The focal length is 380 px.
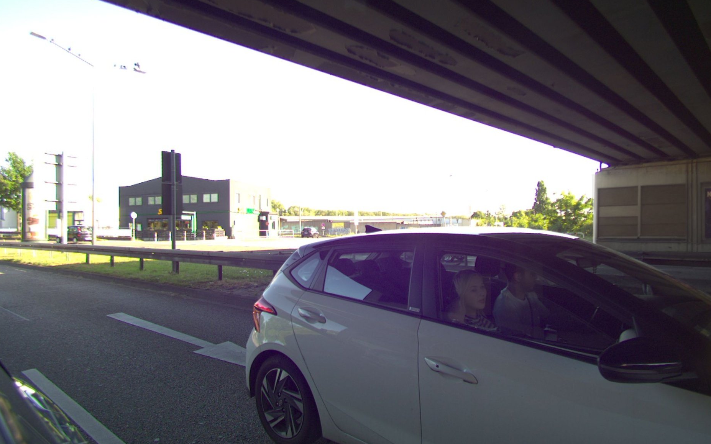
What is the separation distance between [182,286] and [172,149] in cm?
462

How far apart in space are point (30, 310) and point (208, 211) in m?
43.6

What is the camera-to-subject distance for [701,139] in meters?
16.4

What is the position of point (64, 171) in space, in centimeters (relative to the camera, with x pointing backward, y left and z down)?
(-2092, 1607, -272)

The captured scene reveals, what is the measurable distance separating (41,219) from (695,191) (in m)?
39.6

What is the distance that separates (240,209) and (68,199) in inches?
1111

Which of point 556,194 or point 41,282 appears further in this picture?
point 556,194

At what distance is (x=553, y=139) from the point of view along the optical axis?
633 inches

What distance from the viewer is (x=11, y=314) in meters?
6.69

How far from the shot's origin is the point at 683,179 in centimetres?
1941

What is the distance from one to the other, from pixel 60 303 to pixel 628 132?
21.2 meters

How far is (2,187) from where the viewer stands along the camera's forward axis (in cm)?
4247

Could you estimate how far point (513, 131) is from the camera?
48.2 ft

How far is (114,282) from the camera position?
10259mm

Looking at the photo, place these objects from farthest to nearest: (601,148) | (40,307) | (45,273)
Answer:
(601,148), (45,273), (40,307)

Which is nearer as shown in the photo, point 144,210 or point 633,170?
point 633,170

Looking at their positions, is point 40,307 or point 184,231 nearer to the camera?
point 40,307

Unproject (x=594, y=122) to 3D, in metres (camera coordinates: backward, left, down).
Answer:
(-13.70, -8.51, -3.44)

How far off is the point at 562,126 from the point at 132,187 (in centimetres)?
5375

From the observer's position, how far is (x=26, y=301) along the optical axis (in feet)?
26.0

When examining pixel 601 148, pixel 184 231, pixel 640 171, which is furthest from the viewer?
pixel 184 231

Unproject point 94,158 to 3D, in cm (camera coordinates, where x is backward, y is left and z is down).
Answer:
(-1920, 1321, -312)

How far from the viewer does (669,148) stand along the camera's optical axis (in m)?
18.1
